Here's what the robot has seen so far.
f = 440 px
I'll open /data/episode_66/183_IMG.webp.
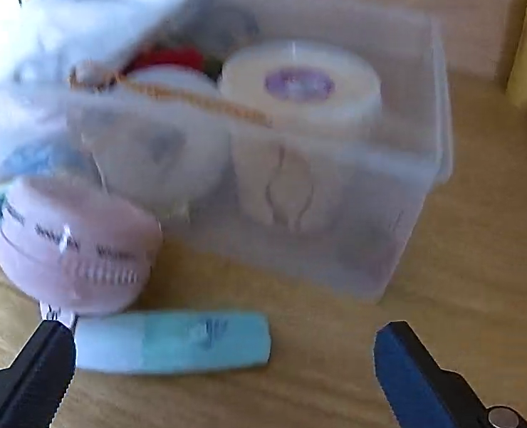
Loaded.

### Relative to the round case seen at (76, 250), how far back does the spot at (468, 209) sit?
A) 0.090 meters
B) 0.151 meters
A

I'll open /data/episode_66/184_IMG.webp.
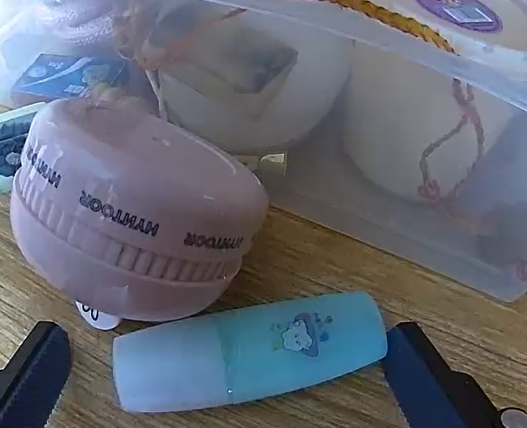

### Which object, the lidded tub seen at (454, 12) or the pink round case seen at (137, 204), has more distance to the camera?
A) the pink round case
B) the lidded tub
B

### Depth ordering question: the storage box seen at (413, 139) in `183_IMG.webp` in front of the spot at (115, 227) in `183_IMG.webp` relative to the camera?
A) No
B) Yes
A

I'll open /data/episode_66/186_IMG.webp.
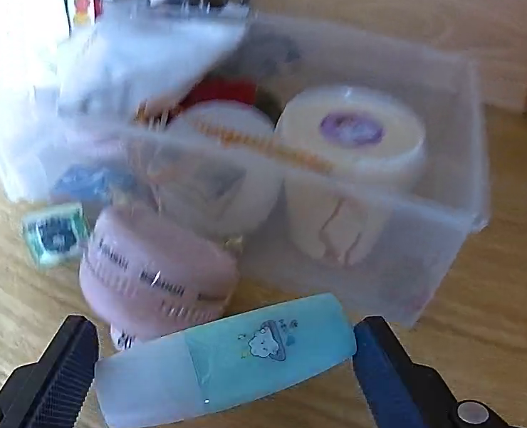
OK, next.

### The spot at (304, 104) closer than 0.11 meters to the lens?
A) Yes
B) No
B

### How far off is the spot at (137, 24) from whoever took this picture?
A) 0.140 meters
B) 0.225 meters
B

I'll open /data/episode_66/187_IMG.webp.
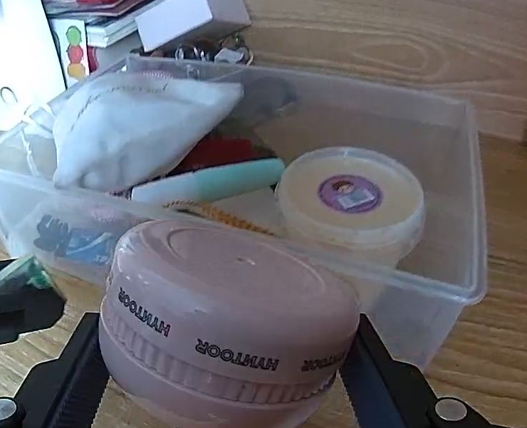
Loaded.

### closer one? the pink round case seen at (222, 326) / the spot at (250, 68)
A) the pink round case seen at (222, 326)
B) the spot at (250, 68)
A

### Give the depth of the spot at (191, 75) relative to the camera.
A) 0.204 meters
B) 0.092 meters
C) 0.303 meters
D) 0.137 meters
C

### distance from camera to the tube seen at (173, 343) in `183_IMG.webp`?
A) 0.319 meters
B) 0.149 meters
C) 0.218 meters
B

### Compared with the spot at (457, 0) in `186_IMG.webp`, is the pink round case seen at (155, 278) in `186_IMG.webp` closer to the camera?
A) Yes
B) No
A

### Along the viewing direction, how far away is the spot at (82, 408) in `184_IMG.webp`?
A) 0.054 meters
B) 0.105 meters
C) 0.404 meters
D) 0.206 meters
B

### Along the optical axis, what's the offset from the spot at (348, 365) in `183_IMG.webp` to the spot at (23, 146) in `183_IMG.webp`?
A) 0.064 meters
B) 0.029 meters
B

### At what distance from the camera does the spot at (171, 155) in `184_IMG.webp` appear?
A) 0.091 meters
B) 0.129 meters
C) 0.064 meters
A

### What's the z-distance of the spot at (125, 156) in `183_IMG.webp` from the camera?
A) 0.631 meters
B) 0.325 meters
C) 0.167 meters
C

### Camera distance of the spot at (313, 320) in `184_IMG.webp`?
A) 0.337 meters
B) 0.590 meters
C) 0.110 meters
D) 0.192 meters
C

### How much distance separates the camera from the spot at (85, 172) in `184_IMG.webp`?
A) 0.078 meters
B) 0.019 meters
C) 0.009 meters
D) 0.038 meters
A

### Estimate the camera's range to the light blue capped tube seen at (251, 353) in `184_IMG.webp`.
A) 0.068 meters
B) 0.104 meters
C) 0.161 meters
B

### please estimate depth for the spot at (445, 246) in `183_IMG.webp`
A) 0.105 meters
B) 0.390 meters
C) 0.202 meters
C

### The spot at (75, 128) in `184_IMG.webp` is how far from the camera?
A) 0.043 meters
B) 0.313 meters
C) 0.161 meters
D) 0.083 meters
D

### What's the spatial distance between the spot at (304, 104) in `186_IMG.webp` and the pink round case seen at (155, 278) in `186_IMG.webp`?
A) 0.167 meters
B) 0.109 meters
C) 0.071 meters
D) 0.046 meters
B

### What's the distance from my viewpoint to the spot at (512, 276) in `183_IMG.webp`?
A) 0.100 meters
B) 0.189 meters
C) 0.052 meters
B

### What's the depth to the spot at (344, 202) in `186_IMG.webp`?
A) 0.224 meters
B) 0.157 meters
B

